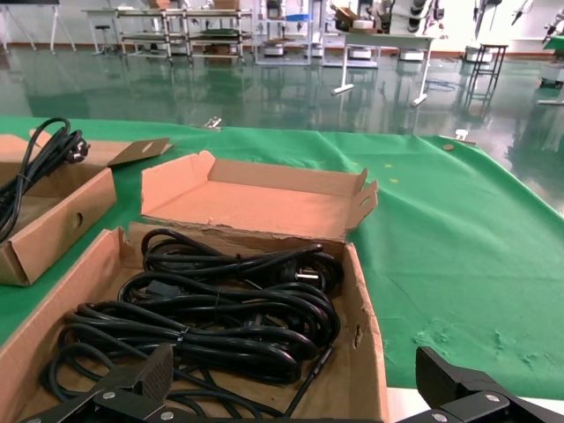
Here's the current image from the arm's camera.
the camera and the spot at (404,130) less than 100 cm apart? No
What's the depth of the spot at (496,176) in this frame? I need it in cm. 53.5
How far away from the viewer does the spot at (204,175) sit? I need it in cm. 52.8
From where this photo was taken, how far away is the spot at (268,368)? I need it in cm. 25.9
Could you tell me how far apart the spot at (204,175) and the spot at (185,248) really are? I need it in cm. 20.2
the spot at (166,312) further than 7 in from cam Yes
